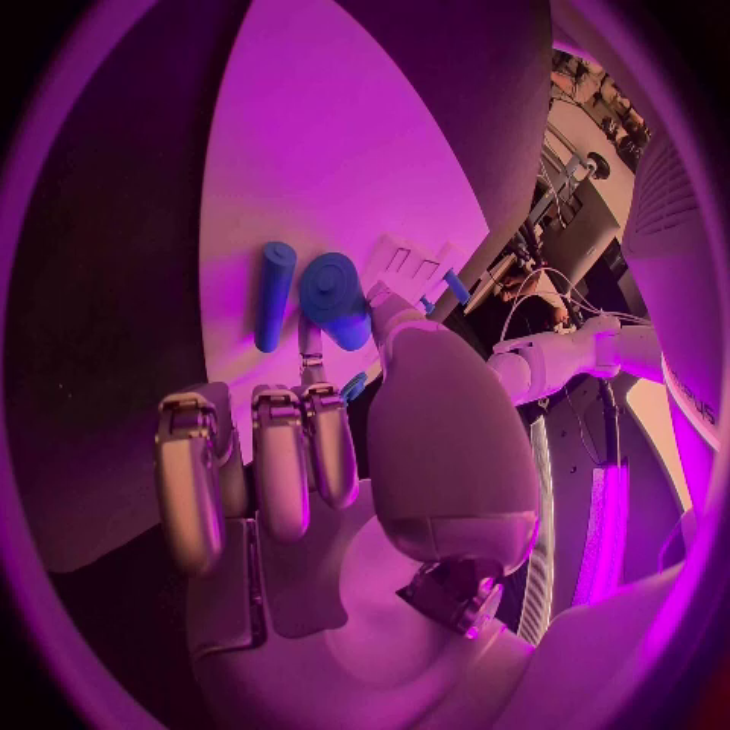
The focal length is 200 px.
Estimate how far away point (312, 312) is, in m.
0.109
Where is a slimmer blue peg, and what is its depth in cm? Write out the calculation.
Pixel: (274, 294)
Edges: (268, 352), (281, 242)
Span in the image = √((281 - 268)² + (352 - 242)²) = 111 px
Real span ≈ 4.9 cm
Depth = focal length · real span / span in the image = 200 · 4.9 / 111 = 8.8 cm
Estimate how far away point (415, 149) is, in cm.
8.8
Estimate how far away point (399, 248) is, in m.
0.130
